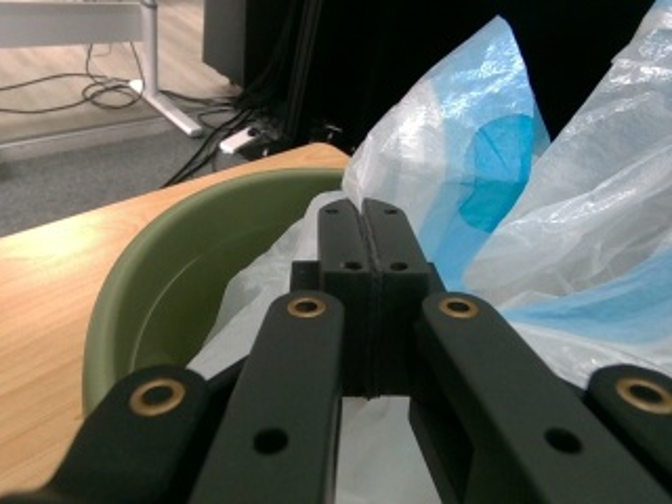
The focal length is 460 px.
Prompt: Need to know if the surface at 137,326 is further from the camera than the surface at 145,143. Write 1 for yes and 0 for no.
Response: 0

Prompt: Distance of the surface at 544,80 from the lens? Reply in plain English.
Response: Depth: 1.15 meters.

Prompt: Could you check if the surface at 127,160 is closer to the camera than 3.1 meters? Write 1 for yes and 0 for no.
Response: 1

Prompt: the surface at 202,261 or the surface at 334,133 nearer to camera
Reply in plain English.
Response: The surface at 202,261, I think.

Prompt: The surface at 32,158 — depth? Reply in plain English.
Response: The surface at 32,158 sits about 1.49 meters away.

Prompt: Compute the norm of the vector from the surface at 145,143 to the surface at 544,80. Reply in plain English.
Response: Estimated: 1.36 meters.

